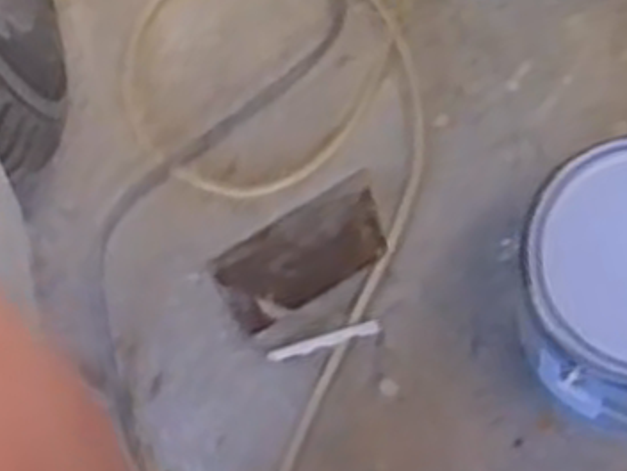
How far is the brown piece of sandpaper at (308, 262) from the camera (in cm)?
96.8
